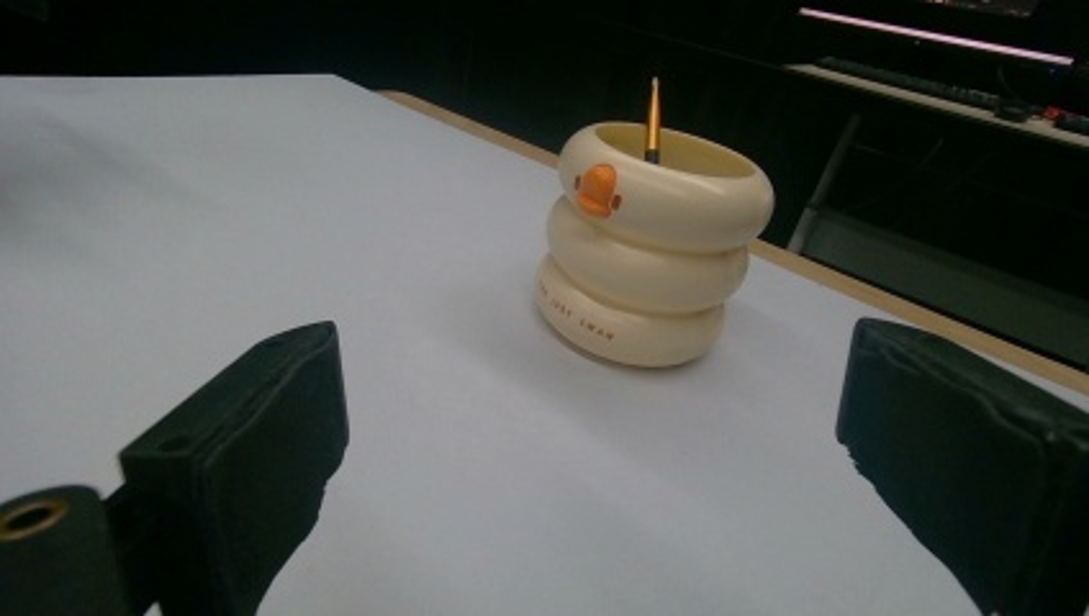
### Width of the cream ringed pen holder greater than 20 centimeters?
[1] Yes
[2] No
2

